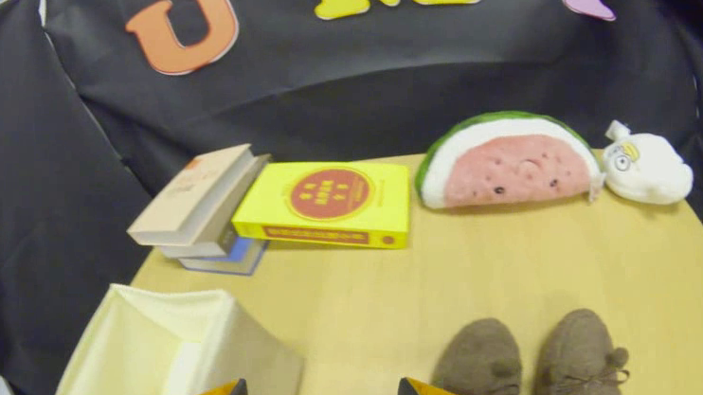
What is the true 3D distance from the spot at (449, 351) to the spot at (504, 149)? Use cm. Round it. 31
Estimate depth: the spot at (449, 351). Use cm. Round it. 24
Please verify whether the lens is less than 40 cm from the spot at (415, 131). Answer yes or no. no
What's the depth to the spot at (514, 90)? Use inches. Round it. 23
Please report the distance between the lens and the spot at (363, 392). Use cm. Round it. 25
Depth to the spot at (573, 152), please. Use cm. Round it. 37
